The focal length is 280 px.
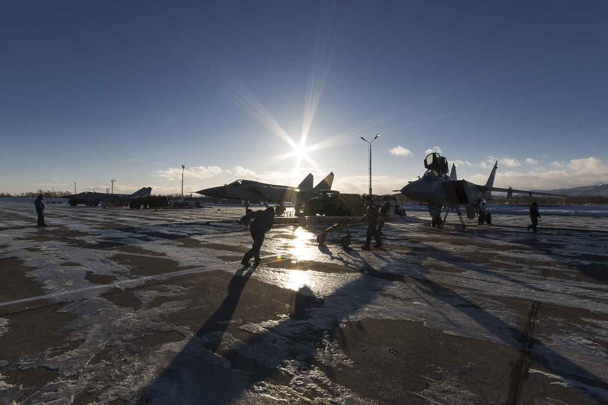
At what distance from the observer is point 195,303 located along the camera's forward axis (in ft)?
12.9

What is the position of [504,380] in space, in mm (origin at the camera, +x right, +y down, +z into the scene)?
(1582, 1403, 2213)

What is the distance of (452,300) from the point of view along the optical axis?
407 centimetres

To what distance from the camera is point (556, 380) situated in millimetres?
2221

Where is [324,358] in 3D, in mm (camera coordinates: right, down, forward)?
(182, 1419, 2559)

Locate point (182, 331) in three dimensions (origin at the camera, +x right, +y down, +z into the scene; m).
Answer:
(-1.33, 1.41, 3.07)

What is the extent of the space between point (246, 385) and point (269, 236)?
32.1 feet

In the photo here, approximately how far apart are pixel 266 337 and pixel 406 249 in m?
6.68

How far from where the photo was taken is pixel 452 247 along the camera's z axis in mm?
8883

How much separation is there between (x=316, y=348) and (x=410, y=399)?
3.16 ft

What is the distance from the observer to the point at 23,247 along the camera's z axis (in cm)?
844

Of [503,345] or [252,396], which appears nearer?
[252,396]

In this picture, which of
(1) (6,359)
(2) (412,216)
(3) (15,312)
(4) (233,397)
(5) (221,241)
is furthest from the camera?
(2) (412,216)

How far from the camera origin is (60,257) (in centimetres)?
698

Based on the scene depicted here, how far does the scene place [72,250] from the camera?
26.2ft

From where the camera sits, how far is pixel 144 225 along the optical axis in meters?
15.5

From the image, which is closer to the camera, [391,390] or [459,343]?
[391,390]

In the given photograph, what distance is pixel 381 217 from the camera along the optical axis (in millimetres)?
10578

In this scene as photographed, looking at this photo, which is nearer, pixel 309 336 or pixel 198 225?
pixel 309 336

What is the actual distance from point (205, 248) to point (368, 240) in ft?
16.1

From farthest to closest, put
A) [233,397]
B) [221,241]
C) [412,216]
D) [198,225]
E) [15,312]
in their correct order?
[412,216]
[198,225]
[221,241]
[15,312]
[233,397]

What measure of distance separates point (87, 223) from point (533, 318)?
20388mm

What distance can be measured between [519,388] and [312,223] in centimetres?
767
